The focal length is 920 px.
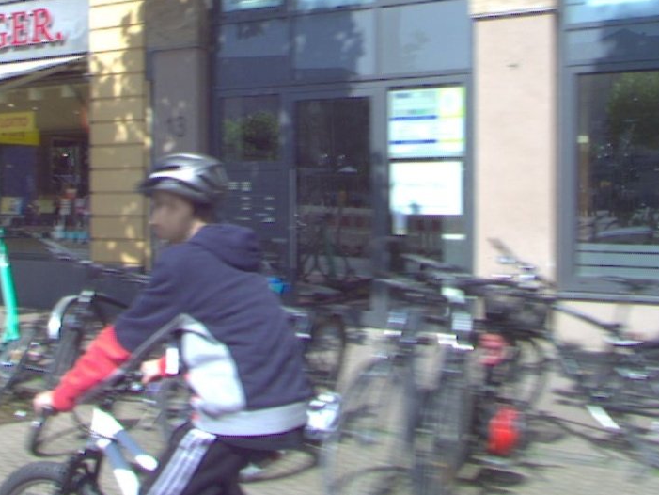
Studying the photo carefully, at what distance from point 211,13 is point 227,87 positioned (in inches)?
32.7

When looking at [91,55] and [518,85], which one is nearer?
[518,85]

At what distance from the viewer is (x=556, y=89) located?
334 inches

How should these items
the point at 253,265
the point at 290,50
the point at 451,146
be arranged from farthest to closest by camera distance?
the point at 290,50, the point at 451,146, the point at 253,265

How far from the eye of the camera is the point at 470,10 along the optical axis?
29.3ft

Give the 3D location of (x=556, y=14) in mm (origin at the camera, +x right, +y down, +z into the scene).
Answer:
(2025, -2028, 8472)

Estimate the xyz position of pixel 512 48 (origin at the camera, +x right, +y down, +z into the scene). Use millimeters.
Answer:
(1662, -1762, 8581)

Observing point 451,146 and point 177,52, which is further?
point 177,52

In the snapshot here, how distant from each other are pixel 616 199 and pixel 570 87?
8.75m

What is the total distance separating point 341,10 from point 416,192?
1964mm

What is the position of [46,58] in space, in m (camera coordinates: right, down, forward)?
(-3.67, -2.34, 11.54)

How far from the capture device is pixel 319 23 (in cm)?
963

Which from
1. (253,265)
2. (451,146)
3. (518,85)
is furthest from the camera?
(451,146)

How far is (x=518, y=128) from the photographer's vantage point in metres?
8.59

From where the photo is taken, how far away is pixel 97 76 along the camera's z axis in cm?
1085

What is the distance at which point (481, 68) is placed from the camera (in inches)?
343

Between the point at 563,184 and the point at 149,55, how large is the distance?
484cm

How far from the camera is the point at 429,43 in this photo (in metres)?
9.10

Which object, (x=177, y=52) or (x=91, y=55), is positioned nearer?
(x=177, y=52)

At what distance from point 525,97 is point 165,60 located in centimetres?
406

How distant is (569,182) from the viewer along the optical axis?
340 inches

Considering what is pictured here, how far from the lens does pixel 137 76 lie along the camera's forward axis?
34.8 ft

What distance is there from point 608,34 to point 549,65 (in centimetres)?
57
